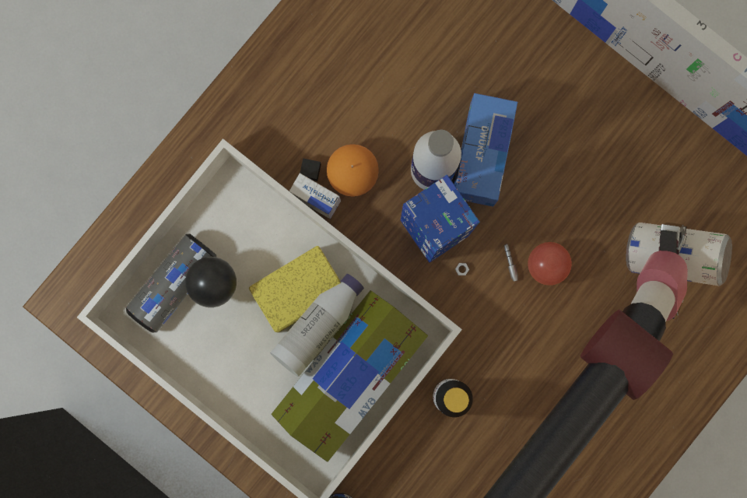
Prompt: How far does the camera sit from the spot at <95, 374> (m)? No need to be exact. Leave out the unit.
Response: 2.6

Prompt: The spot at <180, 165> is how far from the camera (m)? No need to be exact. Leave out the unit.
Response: 1.8

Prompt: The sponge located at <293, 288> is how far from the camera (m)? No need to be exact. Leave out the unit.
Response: 1.7

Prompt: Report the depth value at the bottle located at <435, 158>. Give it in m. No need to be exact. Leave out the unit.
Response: 1.6

